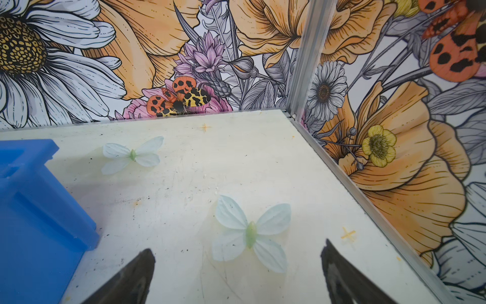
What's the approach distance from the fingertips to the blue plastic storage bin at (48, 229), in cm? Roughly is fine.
4

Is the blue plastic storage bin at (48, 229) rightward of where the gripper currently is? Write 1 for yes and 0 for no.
0

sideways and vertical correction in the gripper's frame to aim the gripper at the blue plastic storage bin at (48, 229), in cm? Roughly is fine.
left by 16 / down by 3

